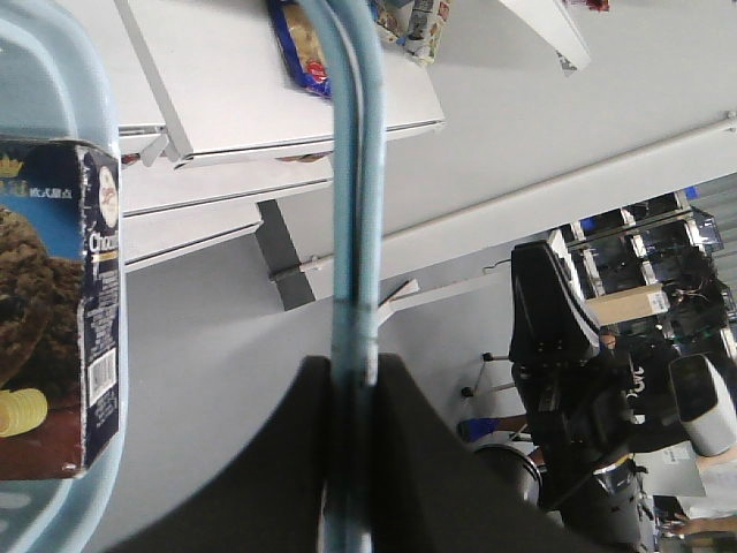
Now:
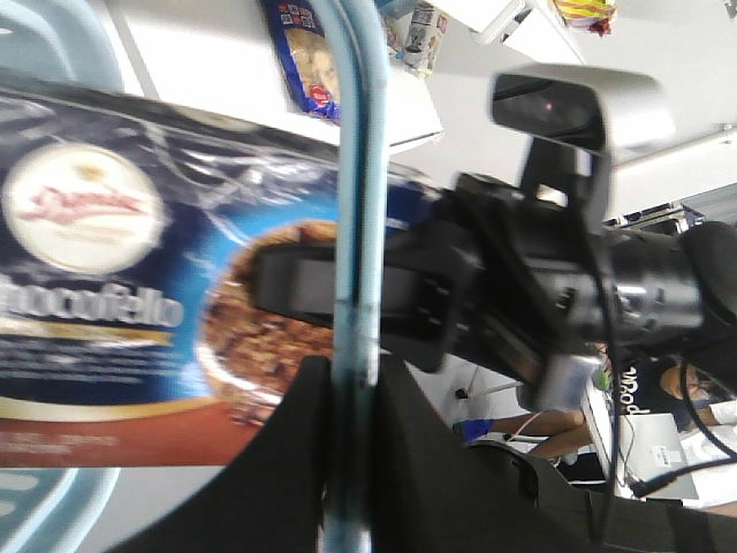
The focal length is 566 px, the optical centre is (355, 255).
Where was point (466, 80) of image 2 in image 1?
[468, 70]
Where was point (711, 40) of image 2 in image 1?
[713, 28]
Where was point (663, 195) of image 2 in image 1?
[666, 184]
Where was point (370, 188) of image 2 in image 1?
moved
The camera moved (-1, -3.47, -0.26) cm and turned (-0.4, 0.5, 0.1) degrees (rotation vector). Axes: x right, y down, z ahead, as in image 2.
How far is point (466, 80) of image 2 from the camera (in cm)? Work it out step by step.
In image 1: (468, 70)
Lens distortion: small
Without the rotation = (468, 70) rotated by (0.4, -0.5, -0.1) degrees = (463, 66)
Disparity in y = 66 - 80 = -14 px
Pixels from centre = 66 - 255 = -189 px
Depth = (focal length · move down - pixels from centre · move ahead) / disparity = (566 · (-3.47) - (-189) · (-0.26)) / (-14) = (-1964.02 - 49.14) / (-14) = -2013.16 / (-14) = 143.8 cm
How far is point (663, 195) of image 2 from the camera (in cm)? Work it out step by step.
In image 1: (666, 184)
Lens distortion: small
Without the rotation = (666, 184) rotated by (0.4, -0.5, -0.1) degrees = (660, 180)
Disparity in y = 180 - 195 = -15 px
Pixels from centre = 180 - 255 = -75 px
Depth = (focal length · move down - pixels from centre · move ahead) / disparity = (566 · (-3.47) - (-75) · (-0.26)) / (-15) = (-1964.02 - 19.5) / (-15) = -1983.52 / (-15) = 132.2 cm
